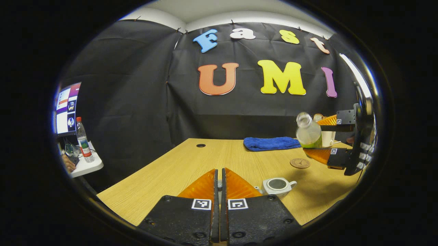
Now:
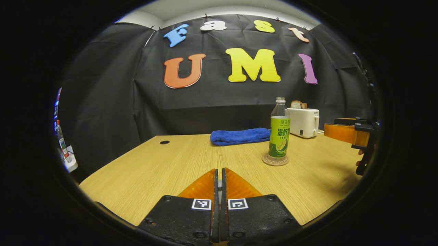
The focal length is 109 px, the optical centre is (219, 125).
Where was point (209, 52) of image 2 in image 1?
[241, 61]
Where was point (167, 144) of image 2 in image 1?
[203, 147]
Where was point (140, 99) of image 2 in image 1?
[173, 103]
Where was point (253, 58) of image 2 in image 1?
[282, 71]
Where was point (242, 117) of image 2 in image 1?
[272, 126]
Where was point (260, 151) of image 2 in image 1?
[288, 157]
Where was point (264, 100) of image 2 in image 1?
[291, 112]
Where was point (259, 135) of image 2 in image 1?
[286, 143]
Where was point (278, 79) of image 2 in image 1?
[304, 92]
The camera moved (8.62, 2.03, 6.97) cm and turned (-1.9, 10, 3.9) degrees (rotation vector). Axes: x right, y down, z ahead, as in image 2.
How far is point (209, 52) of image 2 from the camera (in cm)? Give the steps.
Match in image 1: (241, 61)
Lens distortion: too large to triangulate
Estimated depth: about 60.8 cm
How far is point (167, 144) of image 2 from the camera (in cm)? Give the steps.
Match in image 1: (203, 147)
Lens distortion: too large to triangulate
Estimated depth: about 48.8 cm
